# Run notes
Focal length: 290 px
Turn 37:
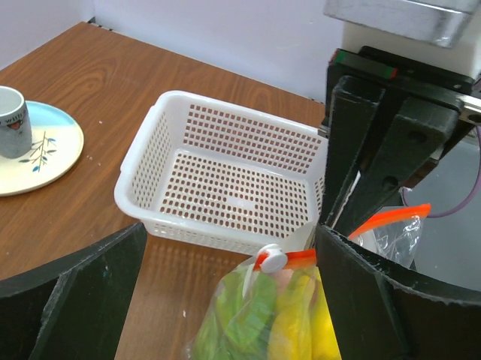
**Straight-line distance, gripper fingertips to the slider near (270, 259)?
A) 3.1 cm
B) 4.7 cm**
A

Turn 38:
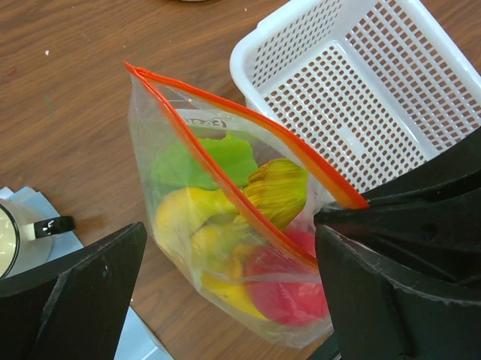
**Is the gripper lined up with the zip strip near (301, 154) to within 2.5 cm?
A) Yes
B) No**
B

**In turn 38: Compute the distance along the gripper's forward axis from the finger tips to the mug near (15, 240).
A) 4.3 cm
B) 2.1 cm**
A

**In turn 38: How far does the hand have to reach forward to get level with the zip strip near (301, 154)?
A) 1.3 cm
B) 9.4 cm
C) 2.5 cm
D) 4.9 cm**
C

